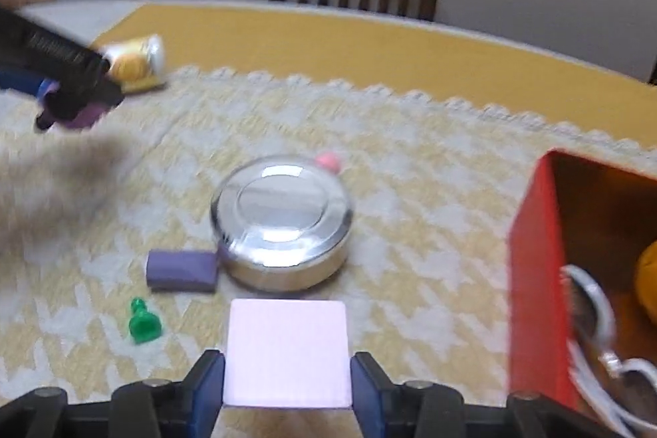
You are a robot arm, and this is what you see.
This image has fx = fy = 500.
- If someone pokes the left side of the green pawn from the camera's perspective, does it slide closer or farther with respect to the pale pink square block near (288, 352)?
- Closer.
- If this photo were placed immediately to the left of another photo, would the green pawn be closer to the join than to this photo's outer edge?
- No.
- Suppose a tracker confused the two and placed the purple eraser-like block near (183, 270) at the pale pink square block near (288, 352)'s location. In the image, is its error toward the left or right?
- Right.
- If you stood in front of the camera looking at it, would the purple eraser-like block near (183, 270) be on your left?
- No.
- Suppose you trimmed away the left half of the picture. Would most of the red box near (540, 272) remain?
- Yes.
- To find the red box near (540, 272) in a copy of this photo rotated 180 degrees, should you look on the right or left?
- Left.
